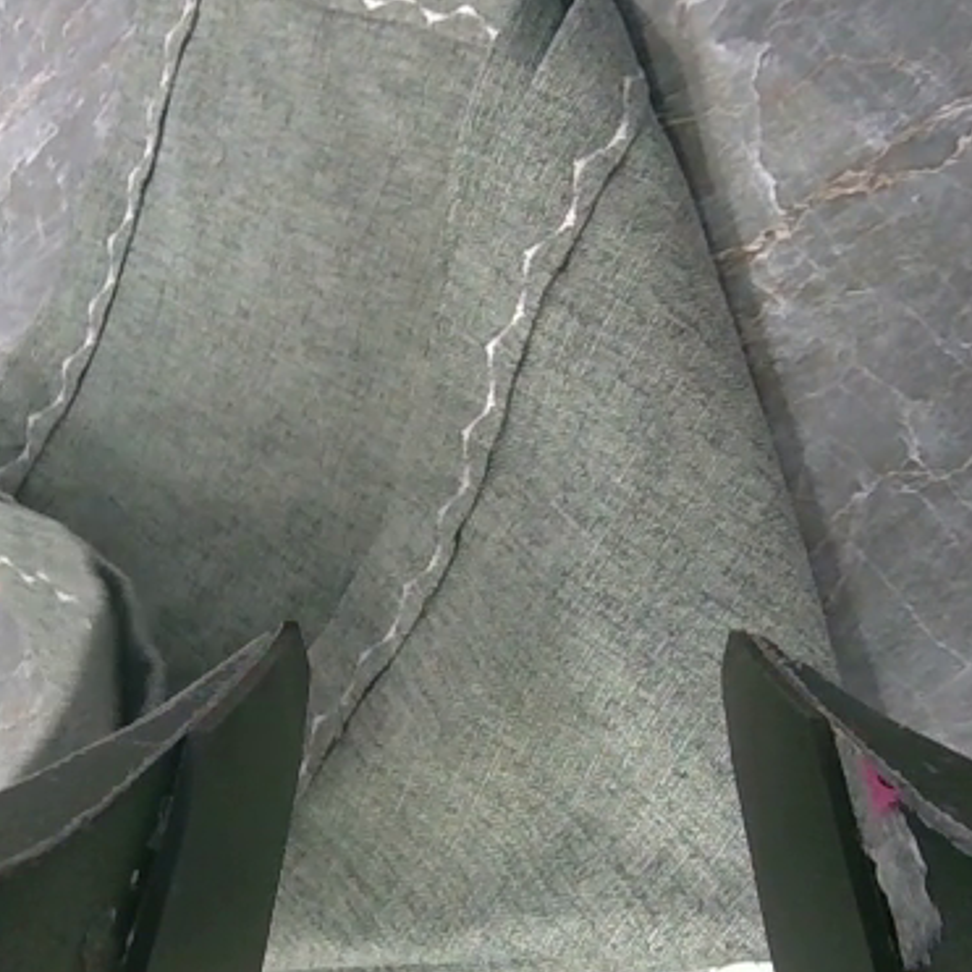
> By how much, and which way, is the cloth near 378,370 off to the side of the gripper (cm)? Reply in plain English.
Measured left/right from the fingertips, the cloth near 378,370 sits 3.8 cm to the left.
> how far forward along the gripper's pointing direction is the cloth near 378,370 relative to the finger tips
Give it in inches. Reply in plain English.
Counting only the direction the gripper points, the cloth near 378,370 is ahead of the jaw tips by 5.2 in.
